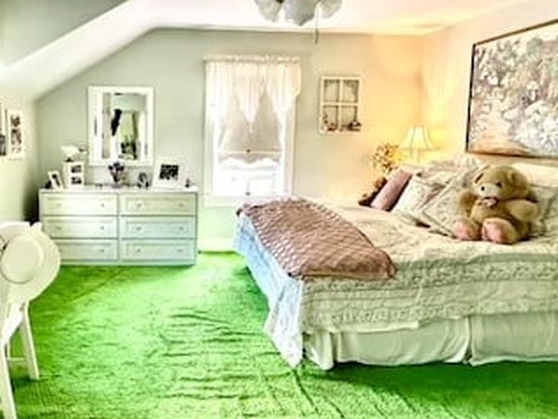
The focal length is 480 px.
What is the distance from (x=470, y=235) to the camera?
10.5 ft

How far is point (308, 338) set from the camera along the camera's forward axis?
105 inches

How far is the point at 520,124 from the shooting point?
153 inches

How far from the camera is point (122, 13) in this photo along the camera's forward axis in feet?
10.6

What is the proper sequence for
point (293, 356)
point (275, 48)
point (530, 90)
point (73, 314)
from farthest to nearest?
point (275, 48) → point (530, 90) → point (73, 314) → point (293, 356)

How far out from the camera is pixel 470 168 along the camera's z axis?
379 cm

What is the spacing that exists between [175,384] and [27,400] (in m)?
0.70

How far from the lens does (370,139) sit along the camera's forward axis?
203 inches

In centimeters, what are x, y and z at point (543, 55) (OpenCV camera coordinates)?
(175, -108, 364)

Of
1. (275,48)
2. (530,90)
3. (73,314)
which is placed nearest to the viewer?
(73,314)

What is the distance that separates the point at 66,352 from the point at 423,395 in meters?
1.87

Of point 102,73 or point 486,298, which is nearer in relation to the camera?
point 486,298

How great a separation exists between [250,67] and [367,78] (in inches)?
47.8

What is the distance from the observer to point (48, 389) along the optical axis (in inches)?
86.2

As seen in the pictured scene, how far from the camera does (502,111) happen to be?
4.03m

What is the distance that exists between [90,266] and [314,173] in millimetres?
2411

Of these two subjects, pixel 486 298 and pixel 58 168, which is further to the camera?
pixel 58 168

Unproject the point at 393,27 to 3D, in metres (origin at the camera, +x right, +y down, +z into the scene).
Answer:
(1.02, -1.74, 4.71)

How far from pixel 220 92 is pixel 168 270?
5.90 feet

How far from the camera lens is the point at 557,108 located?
356 cm

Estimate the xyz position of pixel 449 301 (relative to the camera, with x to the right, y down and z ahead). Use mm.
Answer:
(867, 480, 2819)

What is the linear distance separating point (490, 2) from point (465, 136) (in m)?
1.09
